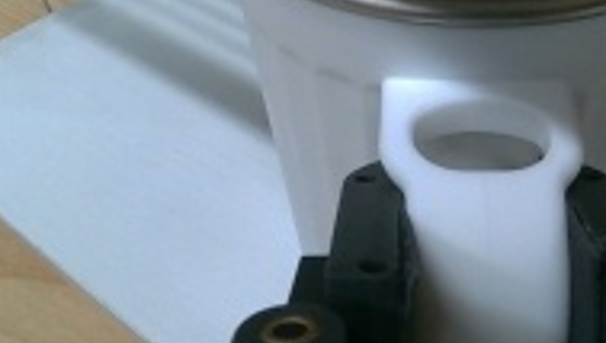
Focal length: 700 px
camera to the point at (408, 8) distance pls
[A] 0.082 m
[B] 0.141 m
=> [A]
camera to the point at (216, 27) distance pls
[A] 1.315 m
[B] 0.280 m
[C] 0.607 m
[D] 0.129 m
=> [B]
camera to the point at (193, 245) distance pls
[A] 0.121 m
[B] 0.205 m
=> [B]
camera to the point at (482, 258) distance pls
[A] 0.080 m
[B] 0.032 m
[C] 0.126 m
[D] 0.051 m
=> [A]
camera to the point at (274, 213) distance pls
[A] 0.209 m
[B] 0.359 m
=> [A]
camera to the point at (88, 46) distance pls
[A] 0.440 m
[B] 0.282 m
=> [B]
